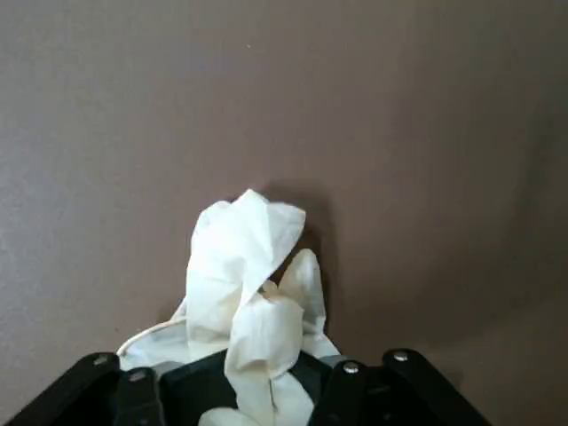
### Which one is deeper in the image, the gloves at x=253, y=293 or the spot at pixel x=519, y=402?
The spot at pixel x=519, y=402 is further away.

